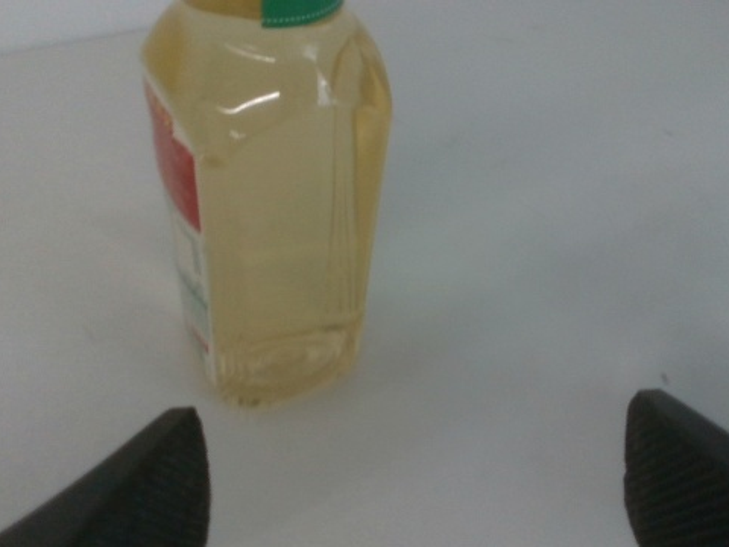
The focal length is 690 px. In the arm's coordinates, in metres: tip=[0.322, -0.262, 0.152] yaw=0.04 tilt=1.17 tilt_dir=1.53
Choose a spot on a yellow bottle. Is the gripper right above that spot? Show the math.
Yellow bottle: pixel (271, 198)
Spot straight below the gripper: below the picture
Gap right in the picture: about -0.035 m
Gap up in the picture: about 0.088 m
Picture right, in the arm's axes = (cos(yaw), sin(yaw)) = (cos(0.04), sin(0.04)) = (0.999, 0.040)
Picture up, in the arm's axes = (-sin(yaw), cos(yaw)) = (-0.040, 0.999)
Move = gap right * picture right + gap up * picture up = -0.035 * (0.999, 0.040) + 0.088 * (-0.040, 0.999) = (-0.038, 0.087) m
Goal = tip + move = (0.322, -0.262) + (-0.038, 0.087) = (0.284, -0.175) m
Length of the move = sqrt((-0.038)^2 + 0.087^2) = 0.095 m
Lined up (within 0.02 m)? 0.095 >= 0.02, so no
